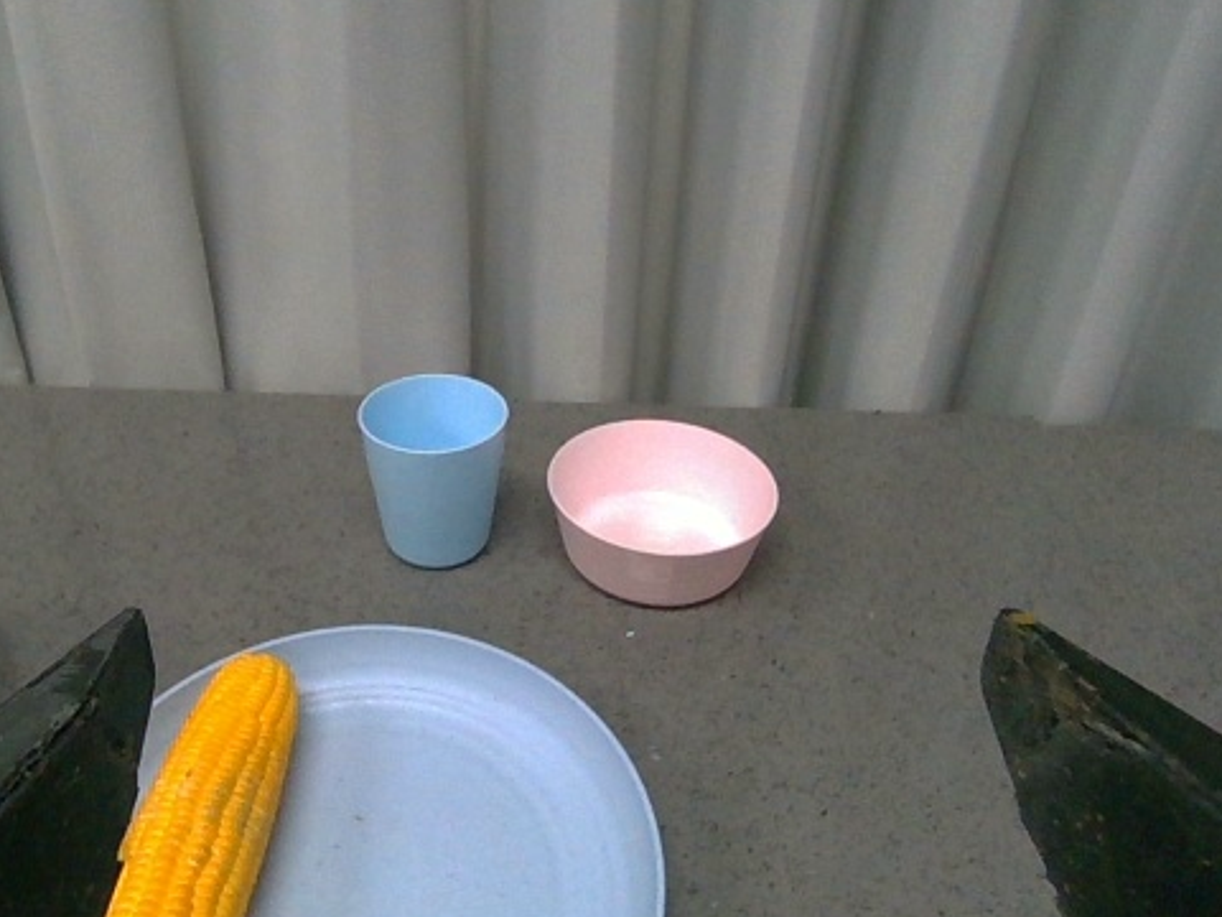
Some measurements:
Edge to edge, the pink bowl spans 112 mm.
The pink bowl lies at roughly 574 mm from the camera.
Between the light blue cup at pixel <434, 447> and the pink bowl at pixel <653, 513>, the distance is 129 mm.
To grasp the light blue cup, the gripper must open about 66 mm.
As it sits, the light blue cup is 83 mm tall.
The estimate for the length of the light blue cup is 104 mm.
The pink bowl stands 42 mm high.
